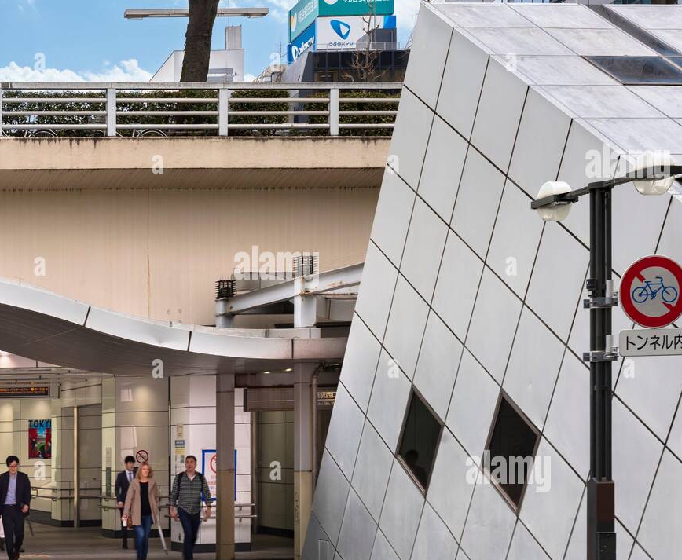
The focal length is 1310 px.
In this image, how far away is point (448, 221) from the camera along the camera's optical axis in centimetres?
1604

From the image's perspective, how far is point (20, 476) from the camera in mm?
22170

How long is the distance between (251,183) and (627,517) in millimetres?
12989

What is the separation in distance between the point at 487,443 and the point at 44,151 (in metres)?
10.7

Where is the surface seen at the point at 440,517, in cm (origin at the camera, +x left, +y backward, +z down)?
(-118, -1564, 283)

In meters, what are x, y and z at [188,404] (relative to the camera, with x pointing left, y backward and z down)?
(2.93, -25.07, 2.38)

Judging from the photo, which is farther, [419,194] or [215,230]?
[215,230]

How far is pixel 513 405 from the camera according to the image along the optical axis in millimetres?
14171

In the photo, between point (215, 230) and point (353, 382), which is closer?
point (353, 382)

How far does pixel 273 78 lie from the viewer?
262 ft

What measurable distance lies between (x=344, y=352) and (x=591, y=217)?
1014 cm

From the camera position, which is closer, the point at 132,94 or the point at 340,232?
the point at 340,232

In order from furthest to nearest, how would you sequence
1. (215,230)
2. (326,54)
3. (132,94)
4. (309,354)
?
(326,54)
(132,94)
(215,230)
(309,354)

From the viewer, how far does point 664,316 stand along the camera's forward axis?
9868mm

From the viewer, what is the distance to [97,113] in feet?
75.2

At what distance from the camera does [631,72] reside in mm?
15623

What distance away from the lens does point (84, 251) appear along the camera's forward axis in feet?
76.3

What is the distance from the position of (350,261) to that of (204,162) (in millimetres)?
3479

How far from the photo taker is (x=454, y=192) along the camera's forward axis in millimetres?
15944

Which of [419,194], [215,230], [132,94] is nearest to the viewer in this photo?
[419,194]

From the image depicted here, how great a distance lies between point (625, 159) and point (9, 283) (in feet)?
27.8

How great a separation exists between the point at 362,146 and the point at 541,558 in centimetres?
1141

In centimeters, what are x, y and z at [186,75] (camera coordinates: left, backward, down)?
(325, -2760, -432)
